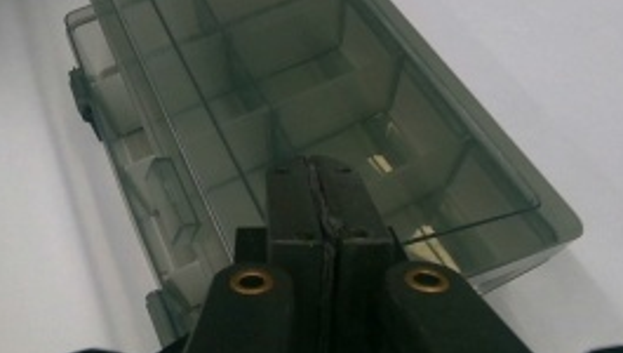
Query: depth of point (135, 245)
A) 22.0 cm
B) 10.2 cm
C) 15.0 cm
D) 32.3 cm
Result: A
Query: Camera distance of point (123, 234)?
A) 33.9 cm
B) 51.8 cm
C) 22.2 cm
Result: C
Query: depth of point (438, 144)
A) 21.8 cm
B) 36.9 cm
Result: A
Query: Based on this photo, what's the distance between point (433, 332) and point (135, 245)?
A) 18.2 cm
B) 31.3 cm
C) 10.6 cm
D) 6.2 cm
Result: A
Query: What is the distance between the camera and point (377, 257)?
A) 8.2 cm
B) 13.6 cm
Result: A
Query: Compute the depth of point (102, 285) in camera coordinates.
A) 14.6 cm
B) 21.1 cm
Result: B
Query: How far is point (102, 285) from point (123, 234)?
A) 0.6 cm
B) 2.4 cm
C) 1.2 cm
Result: B
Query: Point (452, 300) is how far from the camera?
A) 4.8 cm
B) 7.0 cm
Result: B
